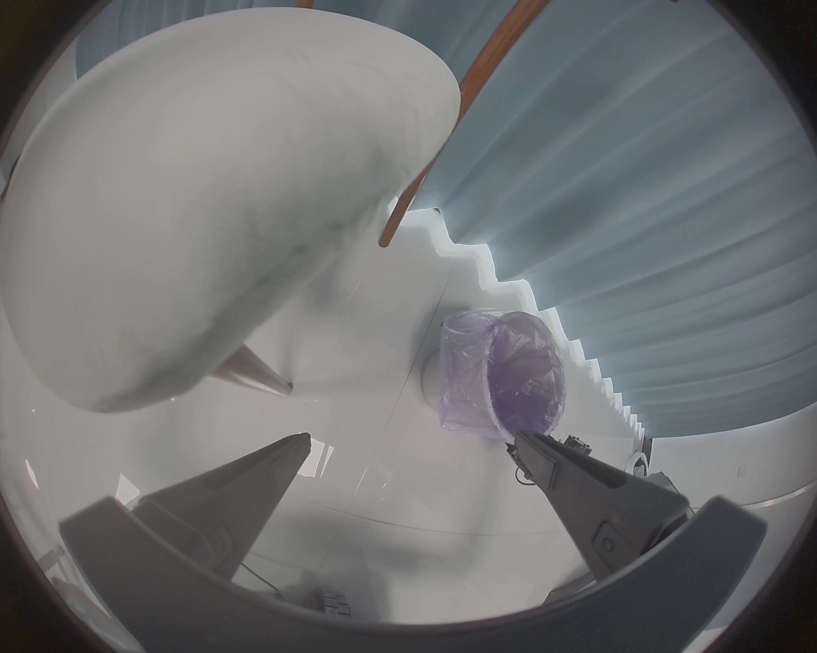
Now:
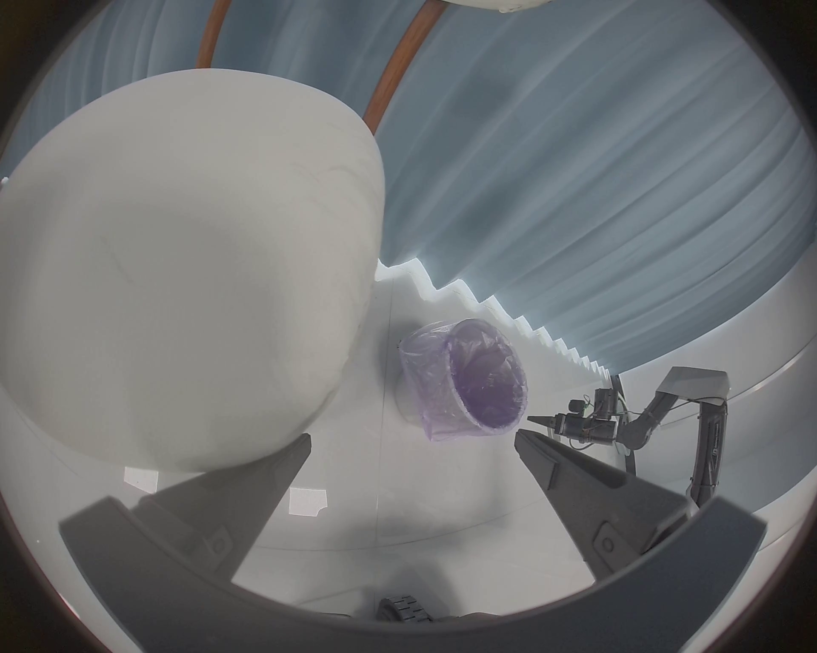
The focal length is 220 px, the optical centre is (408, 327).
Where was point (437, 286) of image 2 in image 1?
[499, 279]
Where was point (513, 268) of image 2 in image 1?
[584, 284]
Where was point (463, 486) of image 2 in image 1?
[457, 489]
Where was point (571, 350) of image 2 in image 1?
[616, 395]
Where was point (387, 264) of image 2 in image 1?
[454, 240]
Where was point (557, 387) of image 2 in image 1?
[589, 428]
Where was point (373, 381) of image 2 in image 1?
[405, 350]
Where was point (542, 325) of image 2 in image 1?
[596, 357]
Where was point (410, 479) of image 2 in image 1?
[407, 460]
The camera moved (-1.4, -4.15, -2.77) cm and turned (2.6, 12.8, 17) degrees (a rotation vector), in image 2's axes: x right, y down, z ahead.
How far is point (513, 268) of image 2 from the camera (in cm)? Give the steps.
Same point in image 1: (584, 284)
Lens distortion: too large to triangulate
Estimated depth: about 77.8 cm
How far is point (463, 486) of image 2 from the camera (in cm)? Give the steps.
Same point in image 1: (457, 489)
Lens distortion: too large to triangulate
Estimated depth: about 55.9 cm
